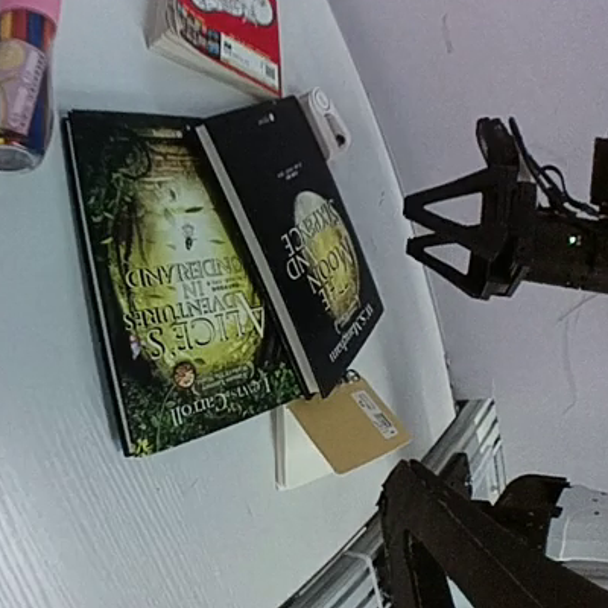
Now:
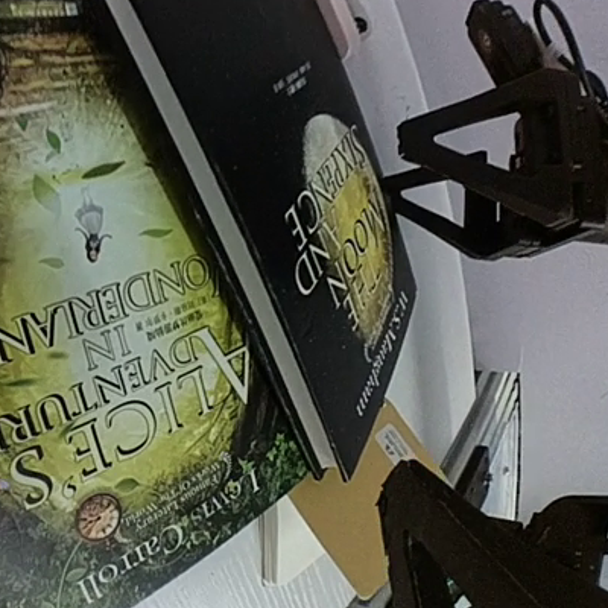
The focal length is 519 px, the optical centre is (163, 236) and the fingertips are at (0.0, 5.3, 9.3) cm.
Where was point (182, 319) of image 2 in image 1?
[229, 285]
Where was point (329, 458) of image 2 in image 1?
[313, 383]
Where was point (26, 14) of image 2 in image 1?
[159, 135]
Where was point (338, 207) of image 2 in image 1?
[316, 241]
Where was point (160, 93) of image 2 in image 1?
[221, 175]
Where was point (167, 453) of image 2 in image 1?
[220, 351]
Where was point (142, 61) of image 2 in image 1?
[212, 160]
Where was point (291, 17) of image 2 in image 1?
[291, 137]
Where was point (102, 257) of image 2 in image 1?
[193, 248]
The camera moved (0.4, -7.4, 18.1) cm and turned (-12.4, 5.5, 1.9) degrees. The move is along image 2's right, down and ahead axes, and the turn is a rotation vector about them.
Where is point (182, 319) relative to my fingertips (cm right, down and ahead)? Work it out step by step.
In image 1: (229, 285)
Lens distortion: small
Without the rotation = (229, 285) rotated by (12.4, -5.5, -1.9) degrees = (178, 171)
Shift in y = 171 - 319 = -148 px
Pixels from centre = 171 - 236 = -65 px
Depth = (focal length * move down - pixels from centre * move ahead) / shift = (519 * (-7.4) - (-65) * 18.1) / (-148) = (-3840.6 - (-1176.5)) / (-148) = -2664.1 / (-148) = 18.0 cm
Right of the camera = (x - centre x) * depth / focal length = (182 - 163) * 18.0 / 519 = 0.7 cm
Down from the camera = (y - centre y) * depth / focal length = (319 - 236) * 18.0 / 519 = 2.9 cm
Offset = (right, down, depth) - fingertips = (0.7, 2.9, 18.0) - (0.0, 5.3, 9.3) = (0.7, -2.4, 8.7) cm
Would closing now pinch that exact spot? no
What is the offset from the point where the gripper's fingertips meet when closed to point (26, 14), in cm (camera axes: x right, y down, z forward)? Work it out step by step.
In image 1: (159, 135)
Lens distortion: too large to triangulate
Depth ≈ 15.0 cm
Right of the camera ≈ -4.3 cm
Down from the camera ≈ -7.0 cm
Offset = (right, down, depth) - fingertips = (-4.3, -7.0, 15.0) - (0.0, 5.3, 9.3) = (-4.3, -12.3, 5.7) cm
Would closing now pinch that exact spot? no
